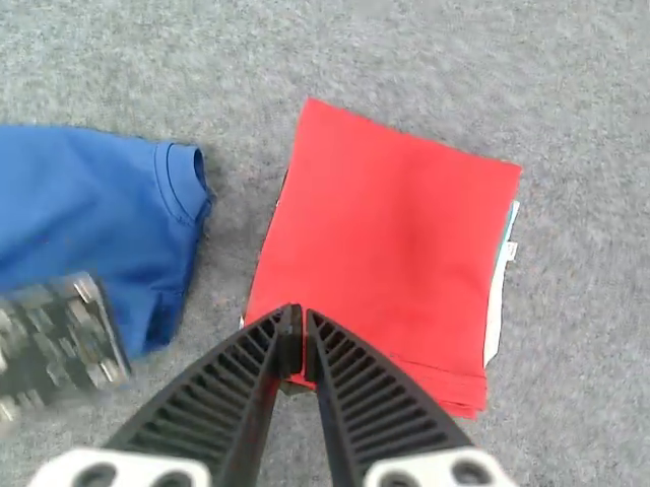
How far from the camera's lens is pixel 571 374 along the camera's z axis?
14.84 inches

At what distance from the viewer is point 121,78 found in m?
0.330

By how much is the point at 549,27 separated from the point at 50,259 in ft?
1.548

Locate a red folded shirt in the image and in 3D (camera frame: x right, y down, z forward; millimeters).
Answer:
[391,244], at (35, 0, 287)

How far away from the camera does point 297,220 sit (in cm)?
27.5

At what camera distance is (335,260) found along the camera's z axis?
276 mm

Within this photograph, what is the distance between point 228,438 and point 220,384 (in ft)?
0.050

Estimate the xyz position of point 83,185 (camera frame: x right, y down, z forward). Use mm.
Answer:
(-167, -39, 306)

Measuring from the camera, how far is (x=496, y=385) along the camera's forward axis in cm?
35.8

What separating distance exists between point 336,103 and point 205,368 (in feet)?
0.991

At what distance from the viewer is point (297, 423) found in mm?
315

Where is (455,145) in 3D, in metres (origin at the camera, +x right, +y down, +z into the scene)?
(0.103, -0.084, 0.391)

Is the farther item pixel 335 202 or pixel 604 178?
pixel 604 178

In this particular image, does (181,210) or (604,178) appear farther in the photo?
(604,178)

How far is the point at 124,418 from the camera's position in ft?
0.949

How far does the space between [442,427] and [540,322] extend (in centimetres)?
33.1

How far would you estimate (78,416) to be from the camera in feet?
0.929

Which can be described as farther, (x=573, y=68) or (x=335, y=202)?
(x=573, y=68)
